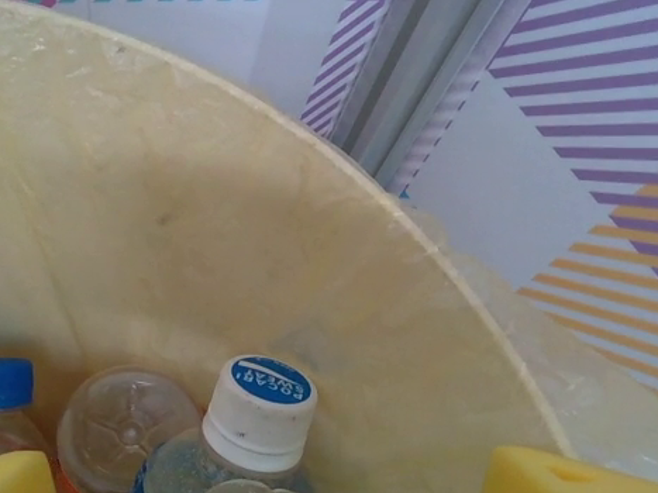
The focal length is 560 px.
distance from fingertips to the bin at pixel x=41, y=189 ... 119 millimeters
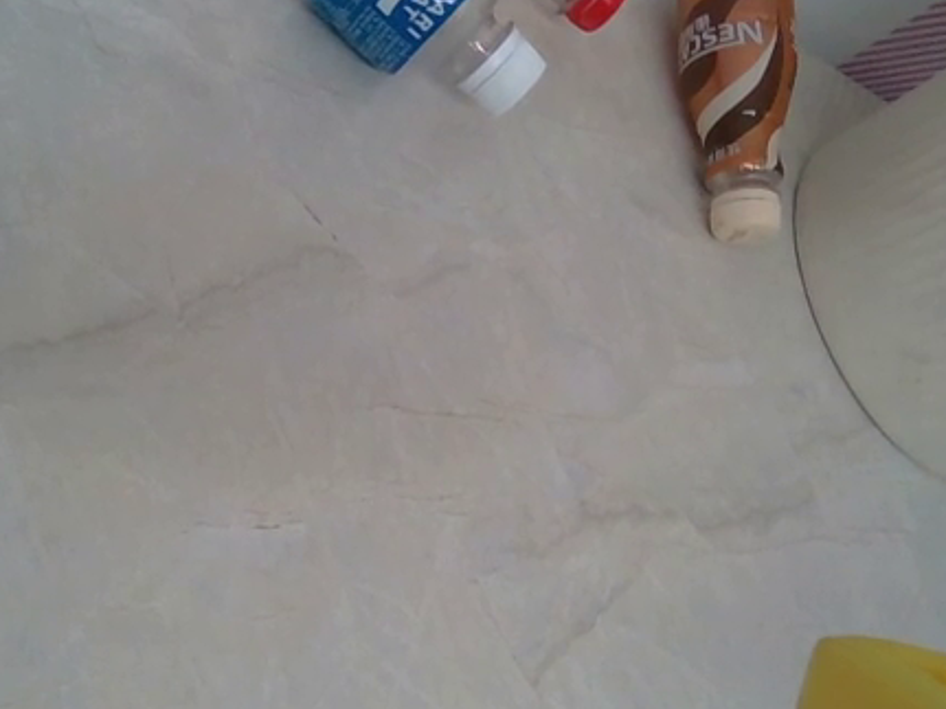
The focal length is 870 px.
distance from fingertips to the white cap at pixel x=512, y=71 ... 285 millimeters
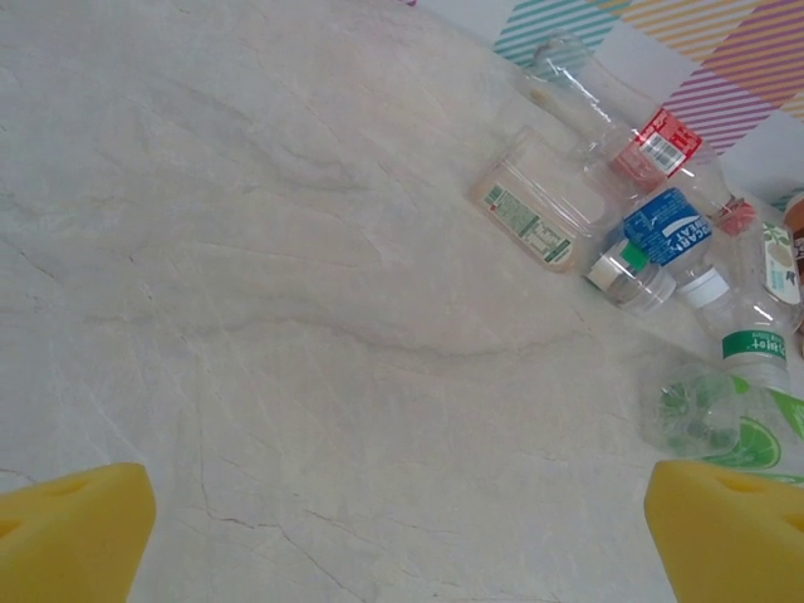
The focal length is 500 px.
distance from fingertips to the white-green label at pixel x=545, y=239 ... 298 millimeters
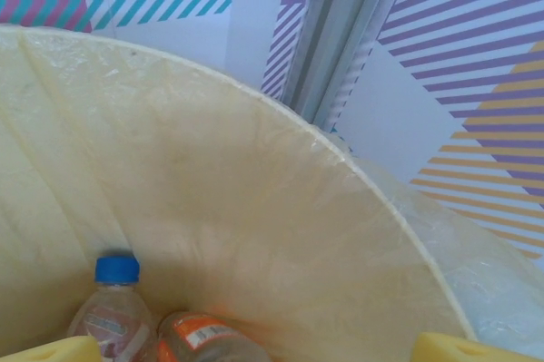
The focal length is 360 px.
distance from fingertips to the blue-capped bottle ... 176 millimeters
